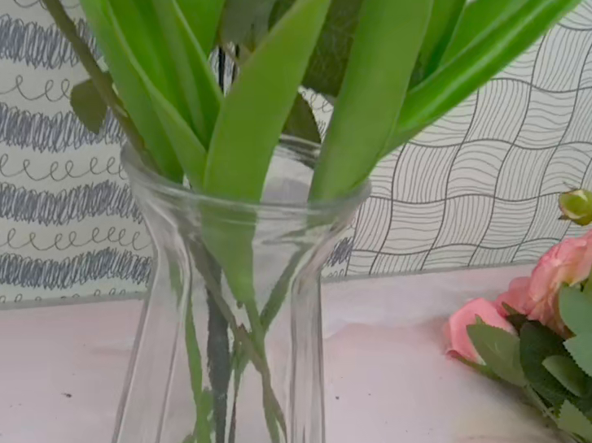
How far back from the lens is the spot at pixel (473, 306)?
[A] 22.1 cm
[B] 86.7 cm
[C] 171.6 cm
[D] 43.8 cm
[D]

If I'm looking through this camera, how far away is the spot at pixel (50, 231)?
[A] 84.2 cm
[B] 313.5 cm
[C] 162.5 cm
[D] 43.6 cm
[D]

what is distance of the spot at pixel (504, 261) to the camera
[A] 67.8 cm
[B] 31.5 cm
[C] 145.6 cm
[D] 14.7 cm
[A]

